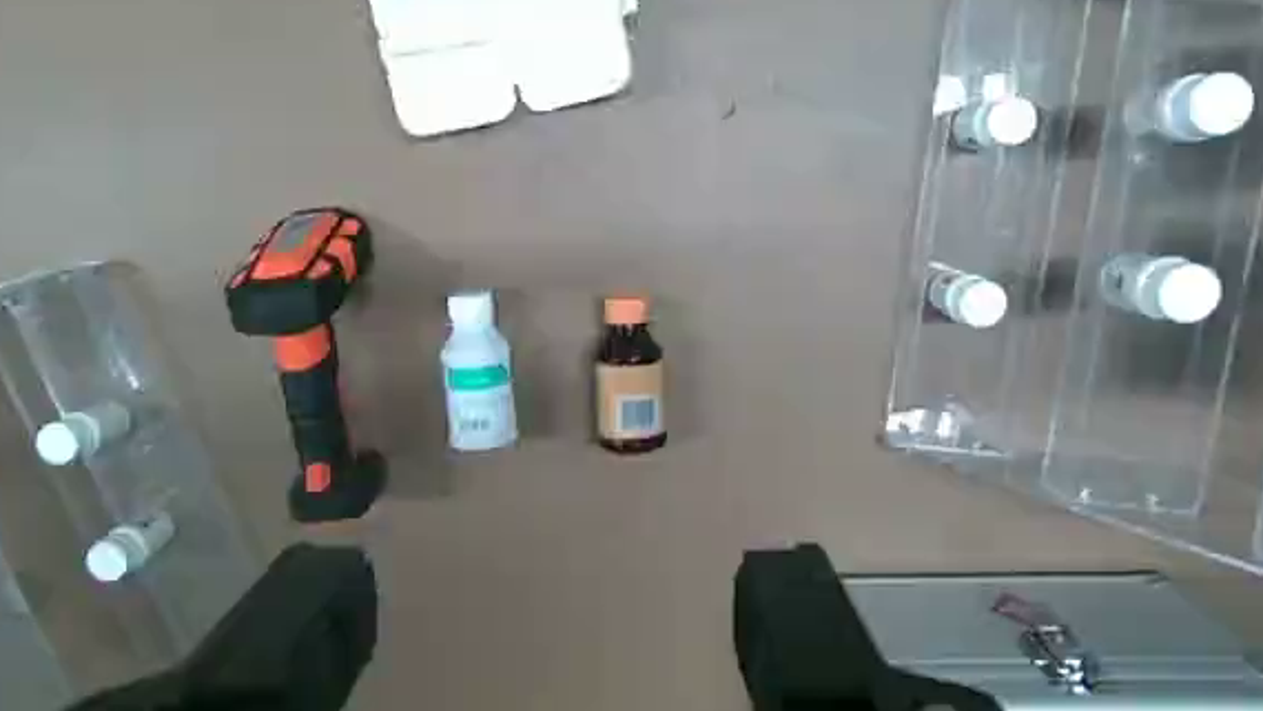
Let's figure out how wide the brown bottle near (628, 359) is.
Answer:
0.040 metres
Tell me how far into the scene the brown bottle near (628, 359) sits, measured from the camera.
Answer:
It's about 0.537 metres away.
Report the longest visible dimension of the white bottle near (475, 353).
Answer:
Around 0.100 metres long.
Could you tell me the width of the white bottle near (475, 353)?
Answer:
It measures about 0.042 metres.
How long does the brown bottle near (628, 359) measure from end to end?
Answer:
Approximately 0.098 metres.
